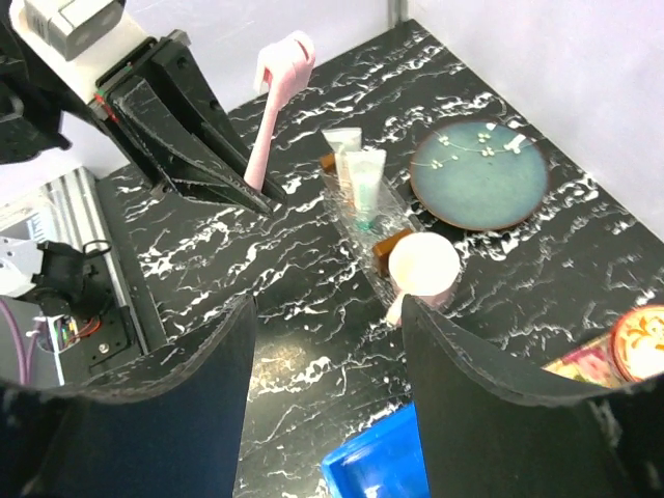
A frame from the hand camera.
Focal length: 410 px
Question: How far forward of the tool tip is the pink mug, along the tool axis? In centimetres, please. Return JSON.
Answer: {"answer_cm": 22.6}

